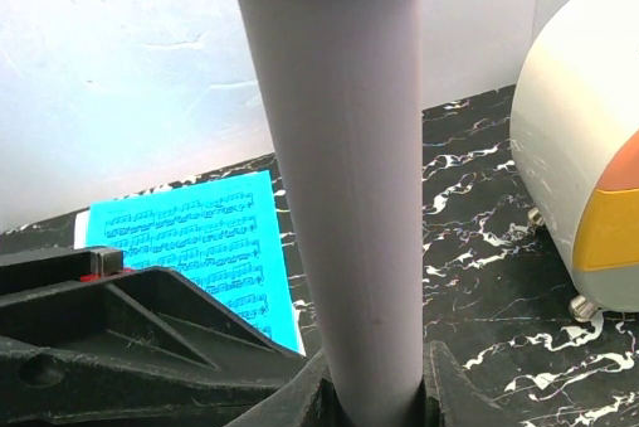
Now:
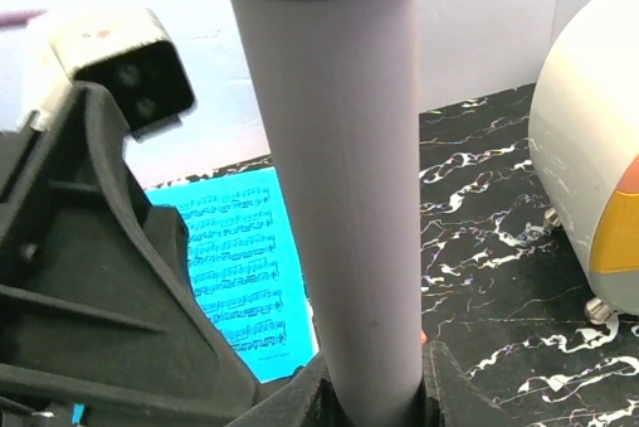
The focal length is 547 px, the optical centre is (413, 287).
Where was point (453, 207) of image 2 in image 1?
[437, 208]
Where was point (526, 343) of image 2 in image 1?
[512, 342]
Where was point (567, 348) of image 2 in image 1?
[553, 346]
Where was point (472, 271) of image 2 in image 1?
[457, 272]
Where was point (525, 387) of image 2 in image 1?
[511, 386]
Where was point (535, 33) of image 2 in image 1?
[515, 35]
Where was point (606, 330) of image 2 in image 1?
[591, 328]
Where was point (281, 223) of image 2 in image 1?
[266, 228]
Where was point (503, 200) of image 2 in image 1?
[487, 201]
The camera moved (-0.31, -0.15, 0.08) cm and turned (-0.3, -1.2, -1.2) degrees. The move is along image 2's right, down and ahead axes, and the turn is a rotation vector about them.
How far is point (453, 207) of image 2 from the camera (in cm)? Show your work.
In image 1: (437, 208)
Lens distortion: small
Without the rotation = (437, 208) rotated by (0.3, 1.2, 1.2) degrees = (450, 206)
Shift in x = 450 - 453 = -3 px, too small to triangulate
Estimated depth ≈ 61.2 cm
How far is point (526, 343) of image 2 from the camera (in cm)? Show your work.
In image 1: (512, 342)
Lens distortion: small
Without the rotation = (512, 342) rotated by (0.3, 1.2, 1.2) degrees = (523, 342)
Shift in x = 523 - 526 = -3 px, too small to triangulate
Estimated depth ≈ 49.8 cm
